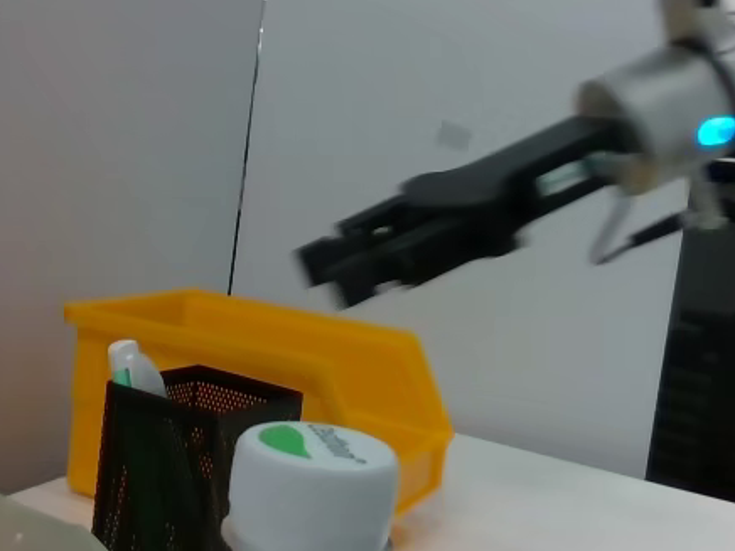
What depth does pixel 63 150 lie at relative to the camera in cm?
69.9

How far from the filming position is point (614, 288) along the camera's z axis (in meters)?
0.885

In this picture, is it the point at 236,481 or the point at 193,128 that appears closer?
the point at 236,481

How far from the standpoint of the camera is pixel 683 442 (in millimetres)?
1732

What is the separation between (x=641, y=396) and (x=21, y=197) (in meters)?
0.531

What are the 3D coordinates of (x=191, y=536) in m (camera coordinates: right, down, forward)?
(-0.081, 0.120, 0.473)

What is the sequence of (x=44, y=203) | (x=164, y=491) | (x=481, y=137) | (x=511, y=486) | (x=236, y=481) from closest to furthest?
(x=236, y=481) < (x=164, y=491) < (x=44, y=203) < (x=511, y=486) < (x=481, y=137)

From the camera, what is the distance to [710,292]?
1.779 metres

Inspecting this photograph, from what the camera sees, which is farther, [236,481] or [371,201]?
[371,201]

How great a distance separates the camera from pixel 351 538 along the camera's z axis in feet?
0.618

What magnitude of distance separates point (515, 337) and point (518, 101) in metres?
0.206

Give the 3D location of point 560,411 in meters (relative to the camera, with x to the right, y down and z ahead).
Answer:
(0.167, 0.118, 0.907)

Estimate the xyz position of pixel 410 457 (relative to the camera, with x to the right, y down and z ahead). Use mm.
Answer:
(25, 107, 611)

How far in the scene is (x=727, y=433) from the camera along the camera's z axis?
1689 mm

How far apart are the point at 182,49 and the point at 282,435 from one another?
0.672 meters

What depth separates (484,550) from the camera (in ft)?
2.109

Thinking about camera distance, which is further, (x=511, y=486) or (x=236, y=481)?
(x=511, y=486)

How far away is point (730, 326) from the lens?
1.742 meters

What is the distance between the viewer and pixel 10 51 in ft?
2.093

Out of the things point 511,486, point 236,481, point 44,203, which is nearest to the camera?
point 236,481

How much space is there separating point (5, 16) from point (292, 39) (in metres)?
0.349

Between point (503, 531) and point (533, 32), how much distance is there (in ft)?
1.403

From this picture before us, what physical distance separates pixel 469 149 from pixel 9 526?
558 mm
